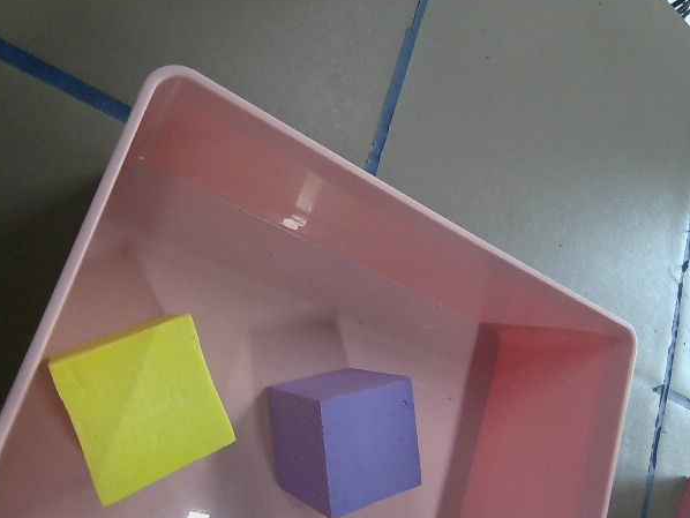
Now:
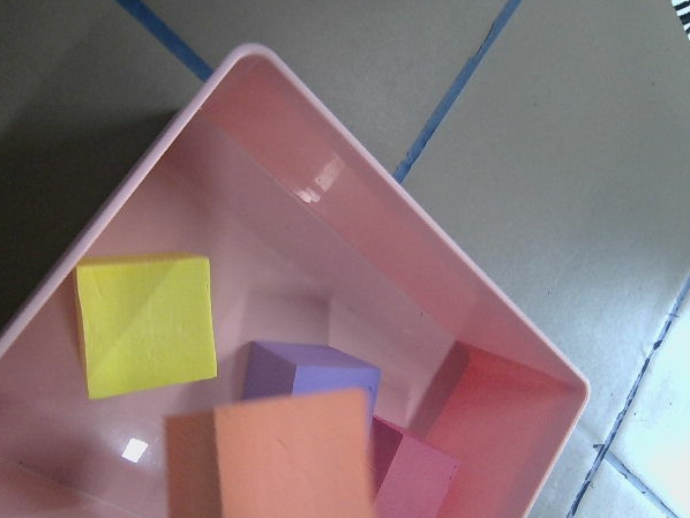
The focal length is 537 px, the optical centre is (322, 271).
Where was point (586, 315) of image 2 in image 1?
[605, 257]
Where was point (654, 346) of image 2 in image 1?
[683, 268]
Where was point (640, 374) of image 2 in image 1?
[678, 301]
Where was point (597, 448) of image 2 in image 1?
[657, 390]
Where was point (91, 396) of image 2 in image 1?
[105, 503]
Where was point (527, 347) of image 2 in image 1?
[559, 309]
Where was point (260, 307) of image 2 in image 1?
[265, 348]
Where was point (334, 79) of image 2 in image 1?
[274, 88]
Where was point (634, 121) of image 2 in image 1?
[592, 48]
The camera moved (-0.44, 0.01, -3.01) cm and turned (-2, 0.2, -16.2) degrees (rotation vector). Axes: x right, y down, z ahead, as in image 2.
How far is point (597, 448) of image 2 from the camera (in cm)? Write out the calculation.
Same point in image 1: (657, 390)
Lens distortion: small
With the camera's turn undone = (657, 390) rotated by (2, -0.2, 16.2) degrees = (608, 458)
Disparity in x = 608 - 597 = 11 px
Pixels from centre = 608 - 322 = 286 px
Depth = (focal length * move right - pixels from centre * move ahead) / disparity = (537 * (-0.44) - 286 * (-3.01)) / 11 = (-236.28 - (-860.86)) / 11 = 624.58 / 11 = 56.8 cm
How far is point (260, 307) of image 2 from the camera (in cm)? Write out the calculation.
Same point in image 1: (265, 348)
Lens distortion: small
With the camera's turn undone = (265, 348) rotated by (2, -0.2, 16.2) degrees = (247, 310)
Disparity in x = 247 - 260 = -13 px
Pixels from centre = 247 - 322 = -75 px
Depth = (focal length * move right - pixels from centre * move ahead) / disparity = (537 * (-0.44) - (-75) * (-3.01)) / (-13) = (-236.28 - 225.75) / (-13) = -462.03 / (-13) = 35.5 cm
